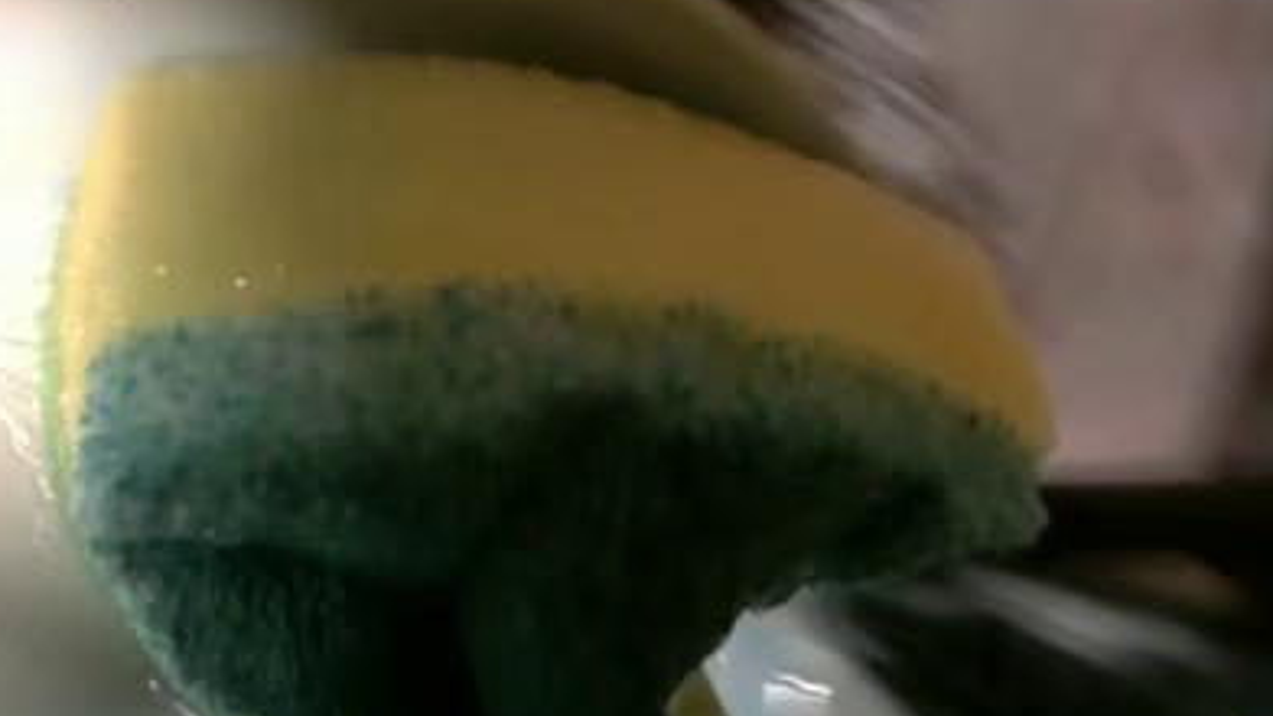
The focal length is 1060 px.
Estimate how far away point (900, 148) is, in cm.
12.4
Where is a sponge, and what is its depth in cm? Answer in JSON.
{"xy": [512, 265], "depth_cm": 7.8}
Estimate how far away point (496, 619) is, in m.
0.079
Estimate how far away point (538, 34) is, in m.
0.092
